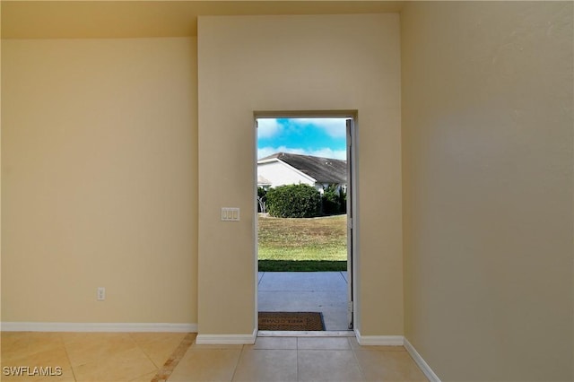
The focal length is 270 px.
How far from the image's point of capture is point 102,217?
258 cm

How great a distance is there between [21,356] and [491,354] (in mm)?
3222

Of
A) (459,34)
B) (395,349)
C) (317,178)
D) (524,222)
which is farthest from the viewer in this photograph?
(317,178)

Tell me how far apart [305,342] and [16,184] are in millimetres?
3092

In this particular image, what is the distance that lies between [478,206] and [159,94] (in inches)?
106

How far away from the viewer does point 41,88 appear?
8.59 ft

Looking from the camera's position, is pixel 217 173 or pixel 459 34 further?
pixel 217 173

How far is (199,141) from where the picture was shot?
91.4 inches

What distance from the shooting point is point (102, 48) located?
2605 mm

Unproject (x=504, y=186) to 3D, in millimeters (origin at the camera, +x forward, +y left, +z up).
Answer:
(1159, -934, 17)

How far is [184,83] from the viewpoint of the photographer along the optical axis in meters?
2.57

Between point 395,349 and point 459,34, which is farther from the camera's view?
point 395,349

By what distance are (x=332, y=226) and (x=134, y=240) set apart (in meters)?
4.30

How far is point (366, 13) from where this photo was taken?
229cm

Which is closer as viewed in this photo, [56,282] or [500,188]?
[500,188]

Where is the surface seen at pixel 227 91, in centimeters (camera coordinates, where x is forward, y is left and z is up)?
(232, 51, 85)

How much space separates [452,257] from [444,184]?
432mm

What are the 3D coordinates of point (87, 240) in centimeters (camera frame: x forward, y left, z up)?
(258, 191, -48)

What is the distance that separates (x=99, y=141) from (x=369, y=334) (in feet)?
9.92

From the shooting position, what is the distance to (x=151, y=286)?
101 inches

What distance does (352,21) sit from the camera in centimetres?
231

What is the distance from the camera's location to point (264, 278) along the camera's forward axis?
4227 millimetres

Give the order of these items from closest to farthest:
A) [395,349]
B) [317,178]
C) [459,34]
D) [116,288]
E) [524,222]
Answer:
[524,222], [459,34], [395,349], [116,288], [317,178]
